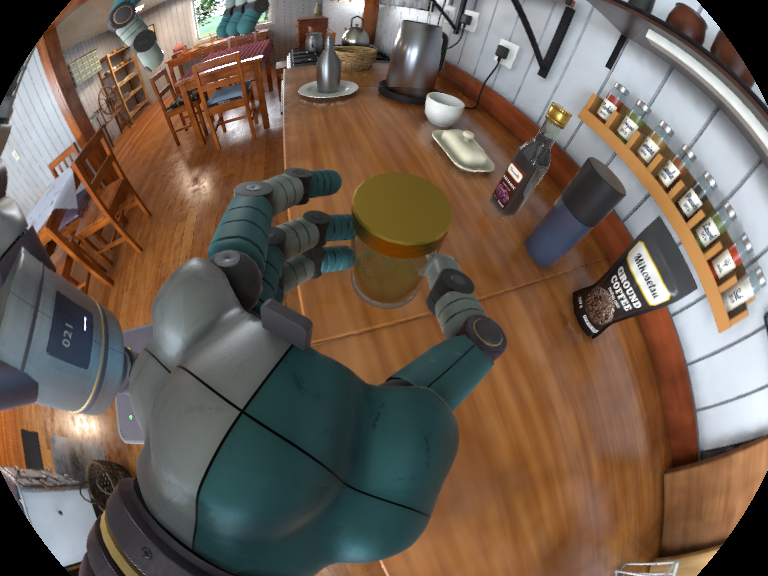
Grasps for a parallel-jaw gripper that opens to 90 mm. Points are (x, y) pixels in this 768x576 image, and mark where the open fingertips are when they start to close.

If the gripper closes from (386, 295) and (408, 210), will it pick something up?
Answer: No

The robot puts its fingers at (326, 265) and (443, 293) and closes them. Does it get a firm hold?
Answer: No

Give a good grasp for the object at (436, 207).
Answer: [[345, 217], [448, 242]]

